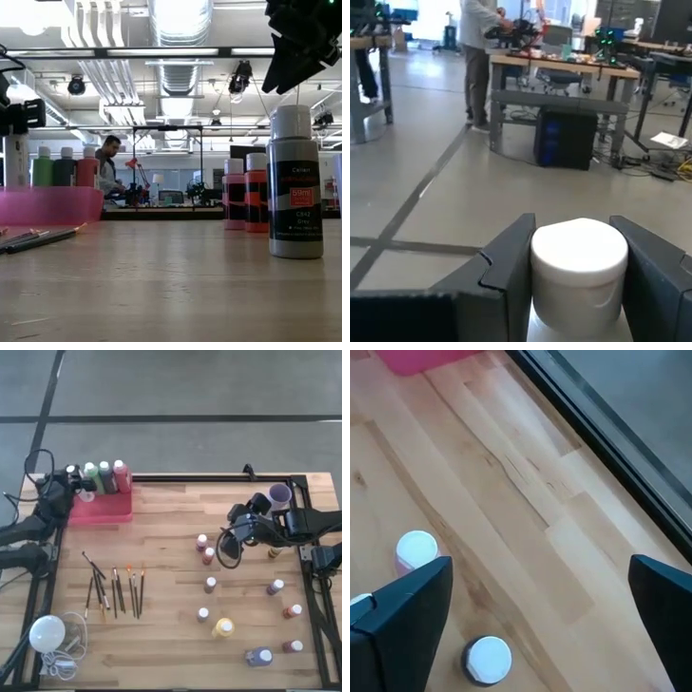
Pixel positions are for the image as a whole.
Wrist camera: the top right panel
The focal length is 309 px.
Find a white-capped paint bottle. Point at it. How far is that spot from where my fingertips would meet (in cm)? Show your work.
Where the fingertips would meet: pixel (573, 227), depth ≈ 11.0 cm
White-capped paint bottle: pixel (578, 261), depth ≈ 7.9 cm
Forward = object depth - fingertip depth = 7.9 - 11.0 = -3.1 cm
Right of the fingertips ≈ -0.1 cm
Down from the fingertips ≈ 0.4 cm
Distance = √(forward² + right² + down²) = √((-3.1)² + (-0.1)² + 0.4²) = 3.1 cm
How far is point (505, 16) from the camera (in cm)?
271.7
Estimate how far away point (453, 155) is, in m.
2.590
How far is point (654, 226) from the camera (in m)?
2.008
